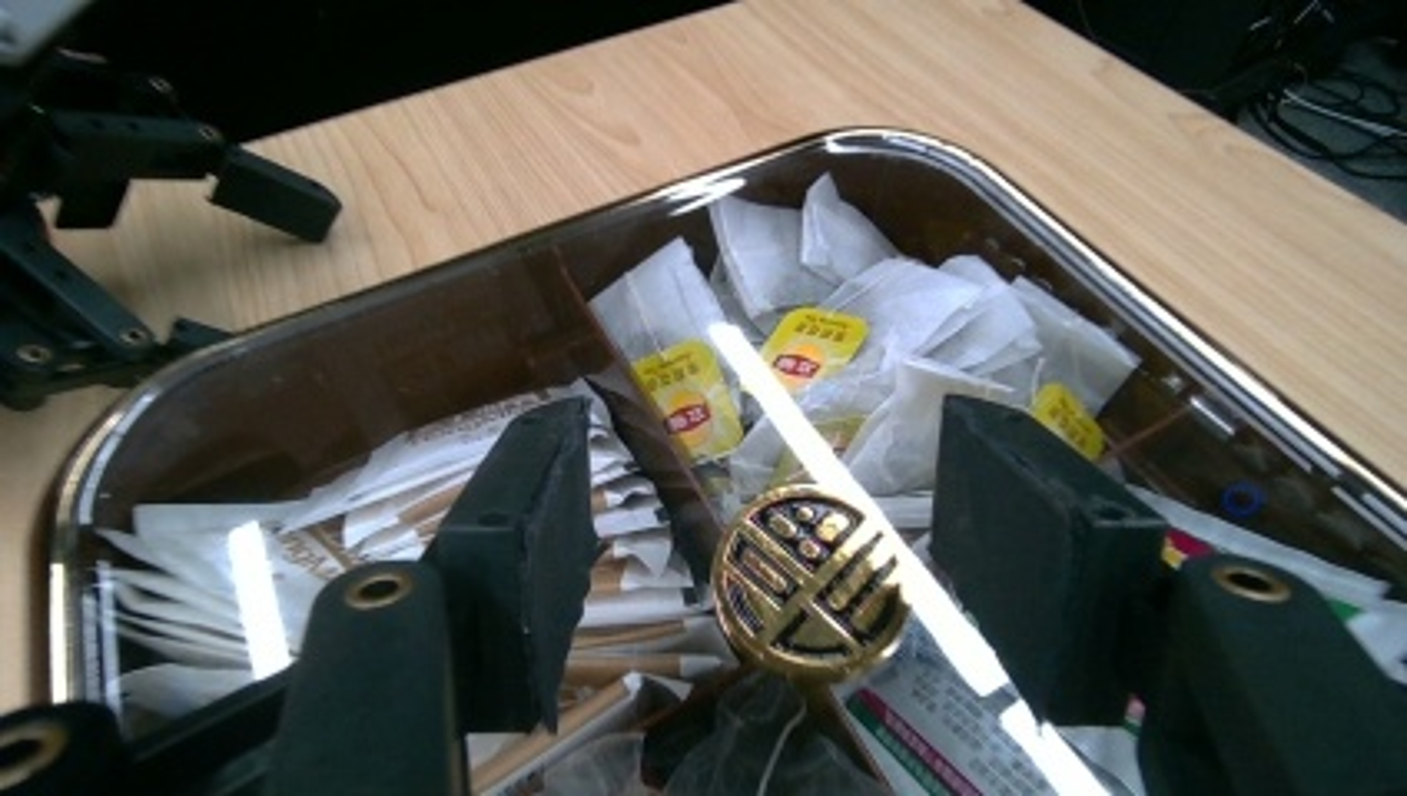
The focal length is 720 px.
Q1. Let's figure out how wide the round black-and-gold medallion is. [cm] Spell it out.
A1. Three centimetres

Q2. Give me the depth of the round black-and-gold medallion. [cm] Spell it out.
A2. Twelve centimetres

